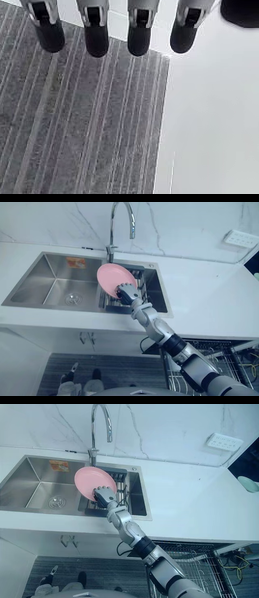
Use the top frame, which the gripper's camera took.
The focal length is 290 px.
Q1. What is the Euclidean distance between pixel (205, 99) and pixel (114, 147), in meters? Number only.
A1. 0.244

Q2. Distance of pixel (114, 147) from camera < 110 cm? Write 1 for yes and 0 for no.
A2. 1

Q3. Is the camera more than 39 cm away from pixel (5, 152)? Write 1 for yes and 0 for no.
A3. 1

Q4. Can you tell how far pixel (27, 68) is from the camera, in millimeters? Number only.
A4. 658

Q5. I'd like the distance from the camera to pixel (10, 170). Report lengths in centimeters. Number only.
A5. 59.6

